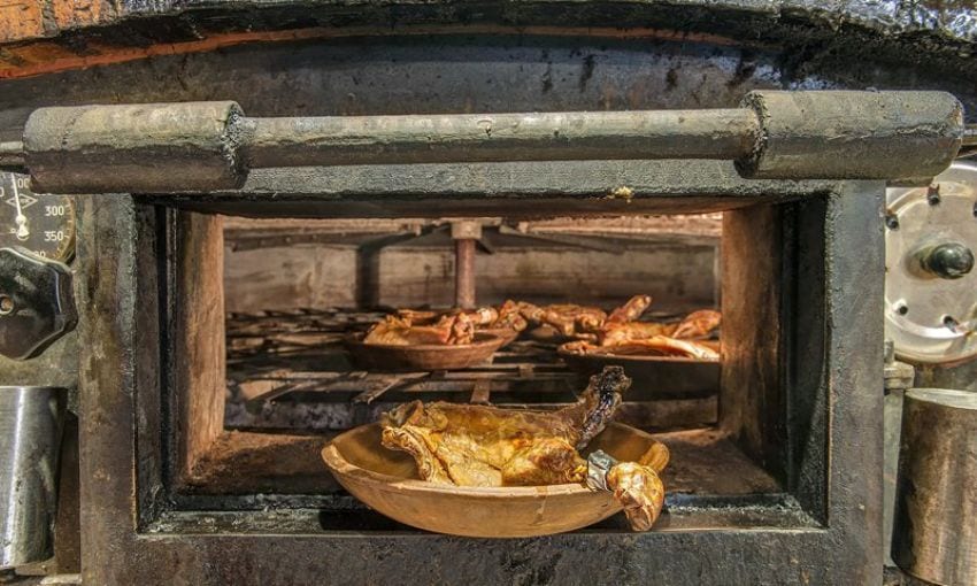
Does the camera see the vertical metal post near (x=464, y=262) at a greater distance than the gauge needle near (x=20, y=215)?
Yes
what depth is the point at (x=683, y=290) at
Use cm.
156 cm
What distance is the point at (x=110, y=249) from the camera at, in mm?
448 mm
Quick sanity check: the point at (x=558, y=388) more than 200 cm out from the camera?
No
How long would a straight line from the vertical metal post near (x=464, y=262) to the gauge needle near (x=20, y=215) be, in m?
0.85 m
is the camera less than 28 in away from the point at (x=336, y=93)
Yes
